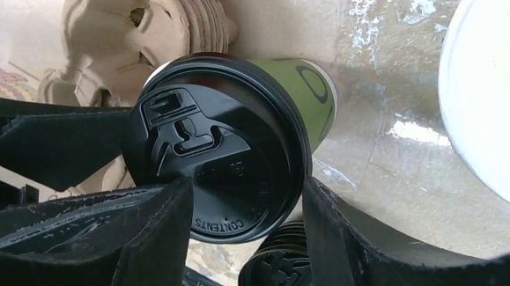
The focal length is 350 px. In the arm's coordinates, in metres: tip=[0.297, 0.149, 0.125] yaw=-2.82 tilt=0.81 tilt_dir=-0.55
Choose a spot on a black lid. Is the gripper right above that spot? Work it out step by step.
Black lid: at (203, 125)
Going straight down, the gripper lands at: (245, 183)
Error right in the image ≈ -0.014 m
Error up in the image ≈ 0.026 m
Image right, in the arm's axes = (cos(yaw), sin(yaw)) = (cos(-2.82), sin(-2.82)) = (-0.949, -0.316)
Image up, in the arm's axes = (-sin(yaw), cos(yaw)) = (0.316, -0.949)
Move = error right * image right + error up * image up = -0.014 * (-0.949, -0.316) + 0.026 * (0.316, -0.949) = (0.022, -0.020) m
Goal = tip + move = (0.297, 0.149) + (0.022, -0.020) = (0.319, 0.129) m
Distance to move = sqrt(0.022^2 + (-0.020)^2) = 0.030 m
Lined up (within 0.02 m)? 0.030 >= 0.02, so no
